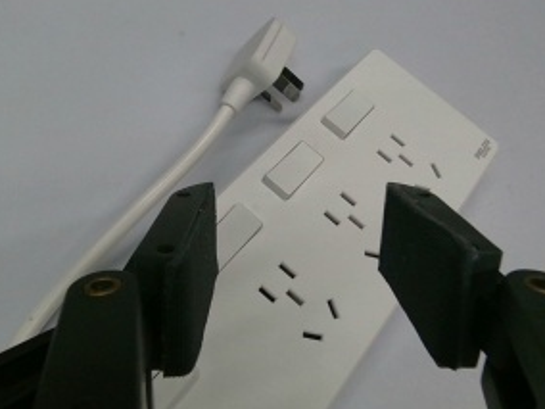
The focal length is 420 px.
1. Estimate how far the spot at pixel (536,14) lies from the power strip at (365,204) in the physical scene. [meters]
0.234 m
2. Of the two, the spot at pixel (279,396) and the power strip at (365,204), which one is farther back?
the power strip at (365,204)
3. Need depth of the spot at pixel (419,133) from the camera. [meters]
0.207 m
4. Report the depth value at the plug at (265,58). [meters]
0.197 m
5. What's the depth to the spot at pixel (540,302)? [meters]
0.068 m
